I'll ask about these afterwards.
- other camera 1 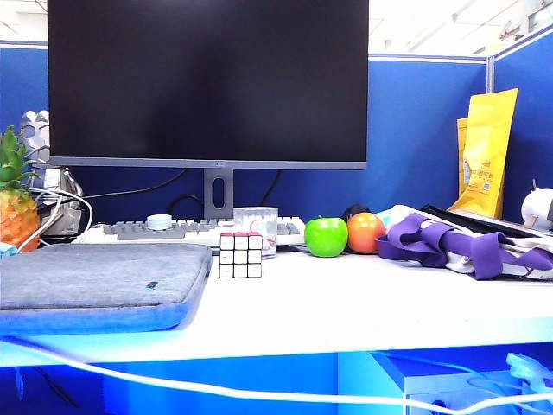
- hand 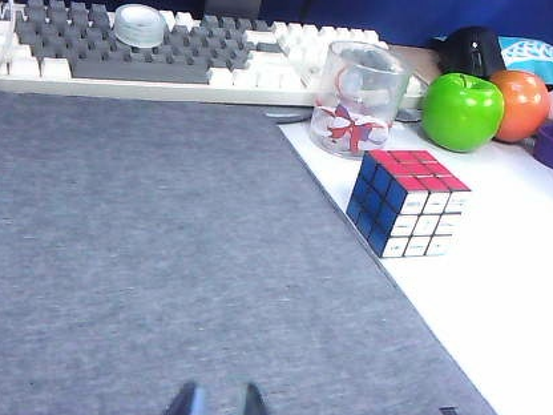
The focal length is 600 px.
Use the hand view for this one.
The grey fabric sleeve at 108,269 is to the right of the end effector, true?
nope
